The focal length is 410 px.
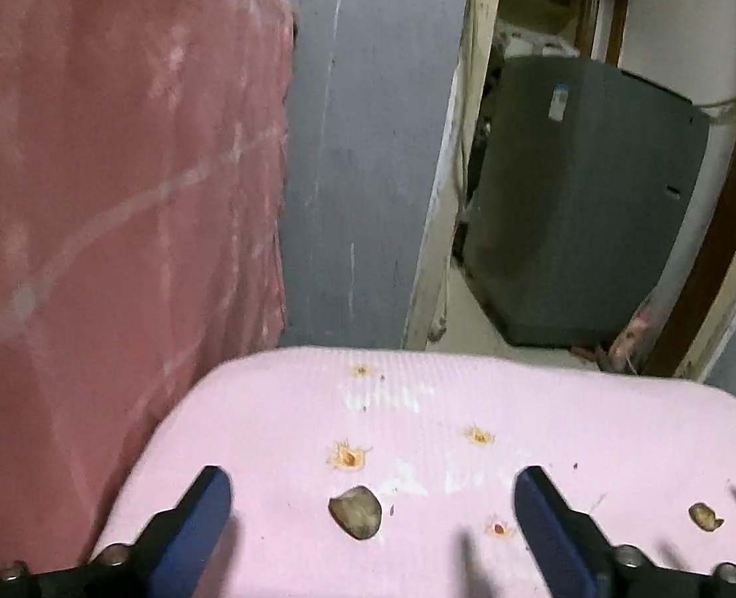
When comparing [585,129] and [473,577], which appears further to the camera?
[585,129]

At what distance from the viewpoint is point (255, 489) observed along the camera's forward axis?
147mm

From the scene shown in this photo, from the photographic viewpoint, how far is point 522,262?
1077 mm

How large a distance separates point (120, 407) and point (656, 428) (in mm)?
313

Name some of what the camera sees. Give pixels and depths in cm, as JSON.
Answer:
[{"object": "pink worktop", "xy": [499, 578], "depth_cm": 12.4}, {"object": "larger brown scrap", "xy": [357, 512], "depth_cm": 13.4}]

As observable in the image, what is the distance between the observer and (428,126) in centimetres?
50.4

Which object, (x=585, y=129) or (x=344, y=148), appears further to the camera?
(x=585, y=129)

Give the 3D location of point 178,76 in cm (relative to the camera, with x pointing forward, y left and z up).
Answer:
(15.2, 8.5, 10.6)

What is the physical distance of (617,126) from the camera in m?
0.810

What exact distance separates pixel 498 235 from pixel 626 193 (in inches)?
17.51

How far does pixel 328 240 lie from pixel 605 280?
2.848 feet

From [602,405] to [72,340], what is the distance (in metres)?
0.287

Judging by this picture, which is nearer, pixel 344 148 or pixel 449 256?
pixel 344 148

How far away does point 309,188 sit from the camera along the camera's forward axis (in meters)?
0.537

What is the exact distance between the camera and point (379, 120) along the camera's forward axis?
49.6 centimetres

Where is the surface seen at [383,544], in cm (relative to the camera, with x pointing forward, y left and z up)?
(13.2, -0.6, -9.2)

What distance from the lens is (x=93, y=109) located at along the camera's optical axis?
0.099 meters

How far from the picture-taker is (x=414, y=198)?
0.557m
